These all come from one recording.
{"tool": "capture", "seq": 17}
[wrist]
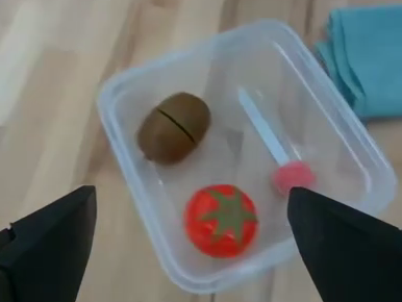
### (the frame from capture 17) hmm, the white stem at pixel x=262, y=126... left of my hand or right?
right

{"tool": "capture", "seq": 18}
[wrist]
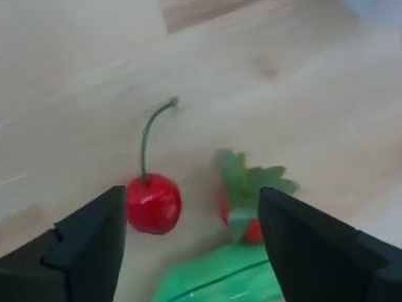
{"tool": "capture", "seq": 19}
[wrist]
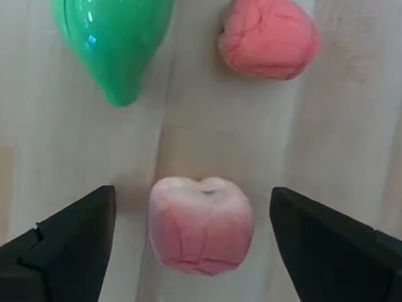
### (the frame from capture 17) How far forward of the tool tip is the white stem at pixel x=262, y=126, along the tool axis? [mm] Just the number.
202

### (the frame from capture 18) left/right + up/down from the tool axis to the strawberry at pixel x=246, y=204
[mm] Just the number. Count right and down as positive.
[26, 20]

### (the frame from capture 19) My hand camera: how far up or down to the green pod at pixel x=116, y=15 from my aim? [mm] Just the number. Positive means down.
-57

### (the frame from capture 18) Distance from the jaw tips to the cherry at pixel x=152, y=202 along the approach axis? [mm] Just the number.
24

